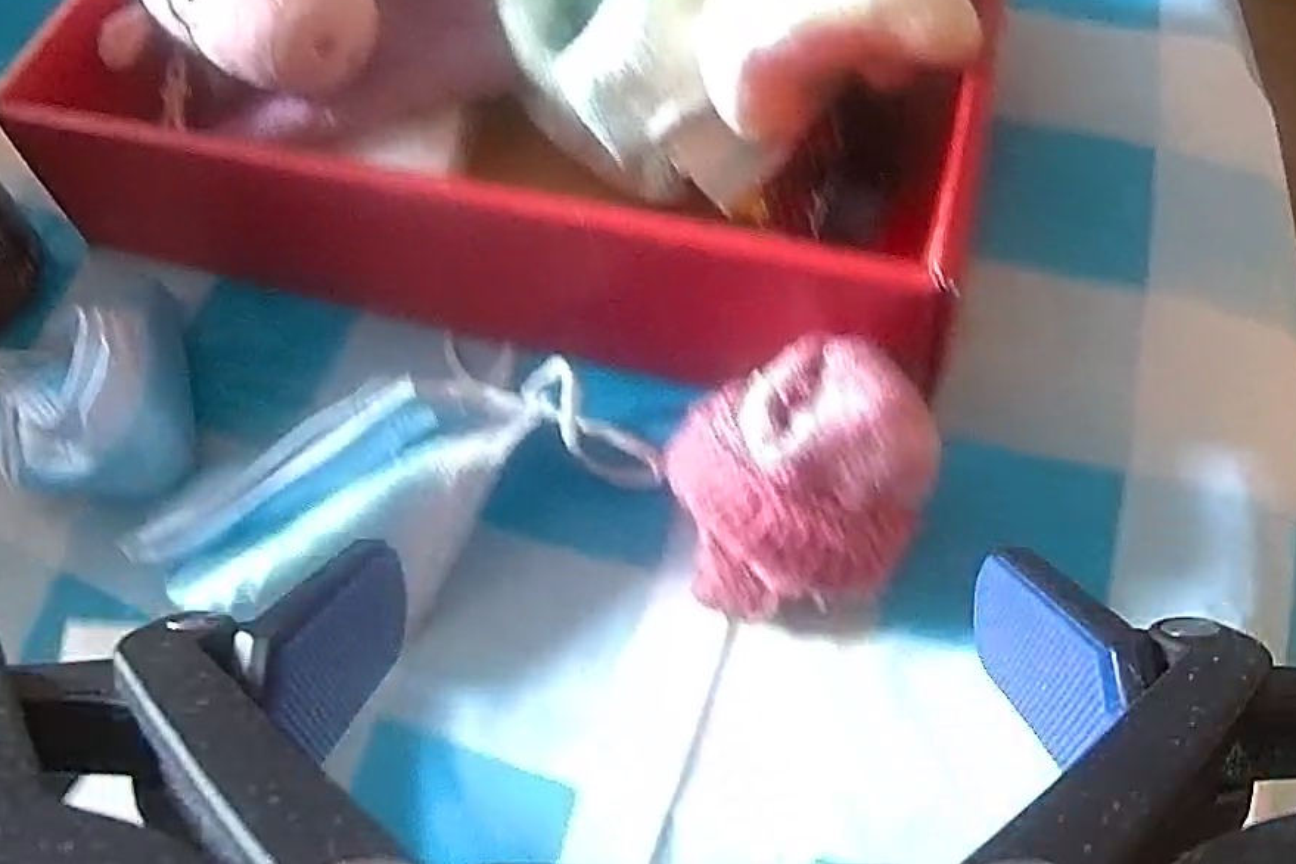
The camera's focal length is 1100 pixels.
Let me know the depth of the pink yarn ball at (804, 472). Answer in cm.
The depth is 22.6 cm.

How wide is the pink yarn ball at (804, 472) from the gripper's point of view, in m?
Close to 0.057 m.

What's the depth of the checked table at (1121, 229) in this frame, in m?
Around 0.304 m.

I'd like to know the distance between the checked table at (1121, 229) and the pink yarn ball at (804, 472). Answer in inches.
It's about 5.6 in.

